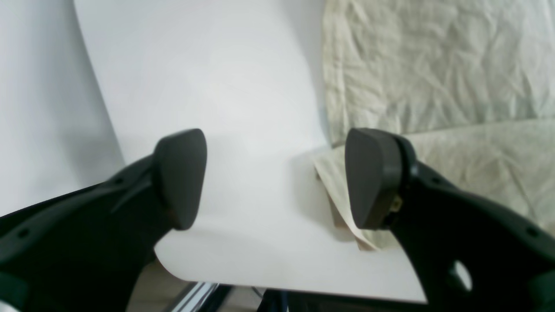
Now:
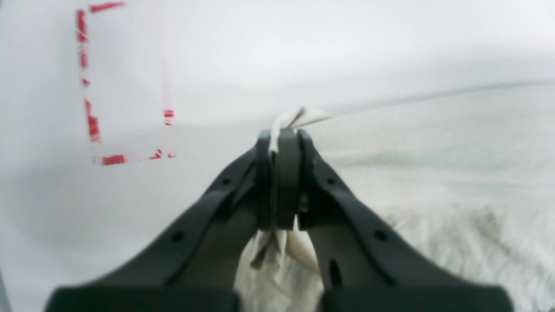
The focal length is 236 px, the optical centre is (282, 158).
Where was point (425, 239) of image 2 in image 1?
out of view
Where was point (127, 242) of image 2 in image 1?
[200, 52]
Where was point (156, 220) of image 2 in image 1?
[220, 26]
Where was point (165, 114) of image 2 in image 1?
out of view
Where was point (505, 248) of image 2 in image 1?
out of view
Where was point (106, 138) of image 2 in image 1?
out of view
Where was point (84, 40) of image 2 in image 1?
out of view
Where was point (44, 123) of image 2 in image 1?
out of view
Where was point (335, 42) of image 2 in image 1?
out of view
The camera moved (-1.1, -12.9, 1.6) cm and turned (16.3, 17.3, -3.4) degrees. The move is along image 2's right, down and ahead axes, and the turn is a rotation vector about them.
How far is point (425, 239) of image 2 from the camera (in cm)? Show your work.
Same point in image 1: out of view, so can't triangulate
Depth: about 17.4 cm
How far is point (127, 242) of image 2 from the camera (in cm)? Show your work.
Same point in image 1: (200, 52)
Lens distortion: small
Corrected for the turn = (200, 52) rotated by (-16.3, -17.3, 3.4) degrees = (126, 109)
Parallax in y = 109 - 242 = -133 px
Pixels from centre = 109 - 158 = -49 px
Depth = (focal length * move down - pixels from centre * move ahead) / parallax = (236 * (-12.9) - (-49) * 1.6) / (-133) = (-3044.4 - (-78.4)) / (-133) = -2966 / (-133) = 22.3 cm
